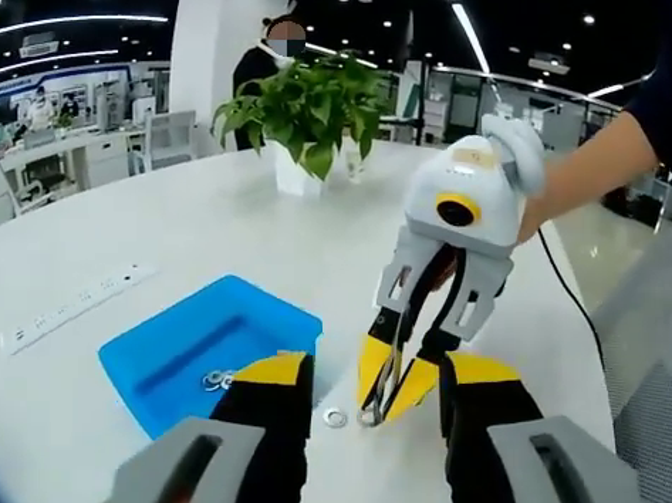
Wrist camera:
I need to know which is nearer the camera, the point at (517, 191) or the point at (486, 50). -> the point at (517, 191)
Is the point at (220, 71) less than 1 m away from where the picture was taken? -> no
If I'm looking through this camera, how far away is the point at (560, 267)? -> 0.42 m
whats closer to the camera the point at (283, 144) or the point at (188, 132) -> the point at (283, 144)
